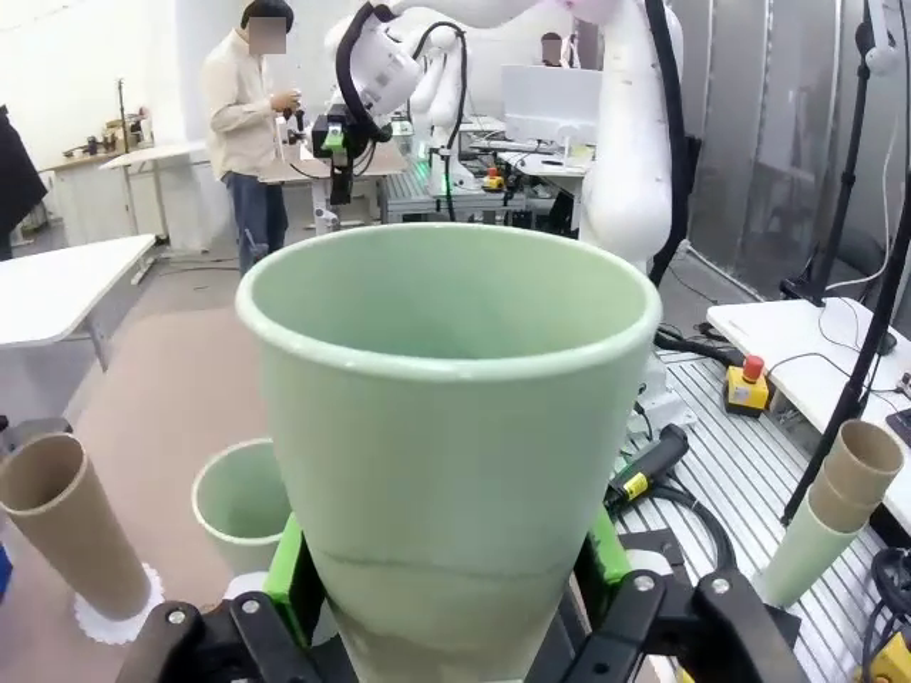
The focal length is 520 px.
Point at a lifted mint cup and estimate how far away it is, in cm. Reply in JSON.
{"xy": [449, 427], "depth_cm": 6.7}
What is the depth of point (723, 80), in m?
2.96
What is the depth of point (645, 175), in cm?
59.6
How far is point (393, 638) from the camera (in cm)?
9.9
